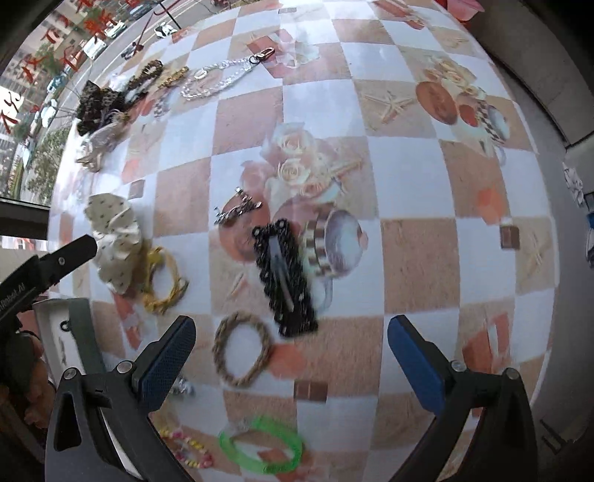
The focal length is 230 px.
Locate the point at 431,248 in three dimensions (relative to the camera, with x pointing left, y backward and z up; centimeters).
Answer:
(-9.9, -13.9, 0.3)

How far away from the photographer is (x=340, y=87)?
6.16 inches

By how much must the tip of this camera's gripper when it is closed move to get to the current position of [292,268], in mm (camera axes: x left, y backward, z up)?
(0, -21, 26)

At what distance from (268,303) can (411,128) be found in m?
0.177

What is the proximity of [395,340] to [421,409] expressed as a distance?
11.3 centimetres

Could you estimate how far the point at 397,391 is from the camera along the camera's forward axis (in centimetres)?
13.8

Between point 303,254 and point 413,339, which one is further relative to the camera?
point 303,254

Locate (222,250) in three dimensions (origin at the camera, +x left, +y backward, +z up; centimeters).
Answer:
(5.2, -16.8, 0.2)

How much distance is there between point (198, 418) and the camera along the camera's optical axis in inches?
6.58

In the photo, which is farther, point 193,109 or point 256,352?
point 193,109

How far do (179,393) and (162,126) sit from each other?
0.276 m

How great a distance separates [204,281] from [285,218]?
80mm

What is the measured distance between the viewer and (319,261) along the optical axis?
0.505 ft

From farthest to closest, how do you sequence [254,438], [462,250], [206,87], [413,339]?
[206,87]
[254,438]
[462,250]
[413,339]

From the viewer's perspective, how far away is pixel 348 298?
14.9cm

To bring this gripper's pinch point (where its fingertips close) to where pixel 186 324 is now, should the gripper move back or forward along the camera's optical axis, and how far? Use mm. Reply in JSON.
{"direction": "back", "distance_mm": 34}

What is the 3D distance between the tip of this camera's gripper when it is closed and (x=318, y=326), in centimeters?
3.2

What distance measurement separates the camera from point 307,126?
160mm

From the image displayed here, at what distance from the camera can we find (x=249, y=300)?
16.2 centimetres

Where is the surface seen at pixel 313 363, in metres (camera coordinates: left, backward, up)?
(-0.016, -0.151, -0.080)

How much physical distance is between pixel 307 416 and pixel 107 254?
0.705 feet

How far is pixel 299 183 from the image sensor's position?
0.159 meters

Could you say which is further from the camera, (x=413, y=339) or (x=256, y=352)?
(x=256, y=352)

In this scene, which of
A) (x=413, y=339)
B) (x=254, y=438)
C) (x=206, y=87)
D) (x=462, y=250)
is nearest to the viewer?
(x=413, y=339)

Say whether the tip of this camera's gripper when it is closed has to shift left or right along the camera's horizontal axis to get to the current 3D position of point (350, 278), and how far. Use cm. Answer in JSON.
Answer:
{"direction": "right", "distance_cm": 3.9}

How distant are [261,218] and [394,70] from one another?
191 millimetres

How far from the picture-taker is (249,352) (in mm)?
160
